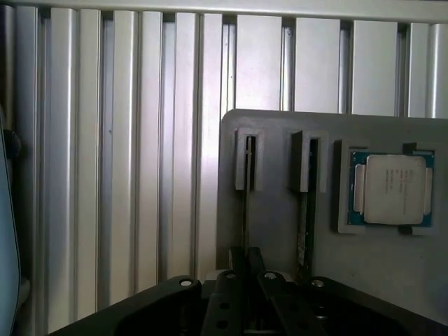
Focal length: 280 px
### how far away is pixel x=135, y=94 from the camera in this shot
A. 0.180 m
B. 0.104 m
A

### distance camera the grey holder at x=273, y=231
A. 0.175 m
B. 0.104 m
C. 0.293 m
A

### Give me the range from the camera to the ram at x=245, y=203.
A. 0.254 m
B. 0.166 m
B

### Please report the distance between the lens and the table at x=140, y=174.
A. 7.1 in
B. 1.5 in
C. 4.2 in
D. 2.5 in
A

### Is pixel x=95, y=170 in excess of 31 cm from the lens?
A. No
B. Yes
A

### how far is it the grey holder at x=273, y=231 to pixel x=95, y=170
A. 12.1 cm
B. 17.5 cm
A

